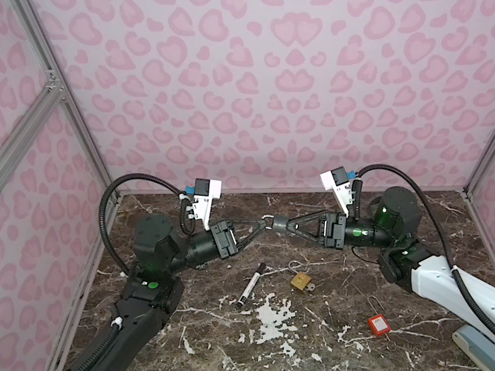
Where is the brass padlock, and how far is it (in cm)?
(301, 280), 100.1 cm
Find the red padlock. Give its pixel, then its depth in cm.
(378, 324), 91.8 cm
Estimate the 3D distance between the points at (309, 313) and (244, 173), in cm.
50.0
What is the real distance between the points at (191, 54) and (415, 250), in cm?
70.7
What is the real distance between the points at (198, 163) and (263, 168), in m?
0.20
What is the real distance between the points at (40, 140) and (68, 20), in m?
0.29
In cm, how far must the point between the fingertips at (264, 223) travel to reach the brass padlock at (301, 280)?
35.9
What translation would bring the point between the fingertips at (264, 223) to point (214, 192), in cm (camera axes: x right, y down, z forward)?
-8.7, -5.5, -3.2
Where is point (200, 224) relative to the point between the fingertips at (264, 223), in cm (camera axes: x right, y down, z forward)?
-11.1, 0.2, -3.7
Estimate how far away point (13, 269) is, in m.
0.82
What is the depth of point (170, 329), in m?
0.93
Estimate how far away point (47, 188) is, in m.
0.94
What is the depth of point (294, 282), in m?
1.00
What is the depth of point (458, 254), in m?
1.07
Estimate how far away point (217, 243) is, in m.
0.62
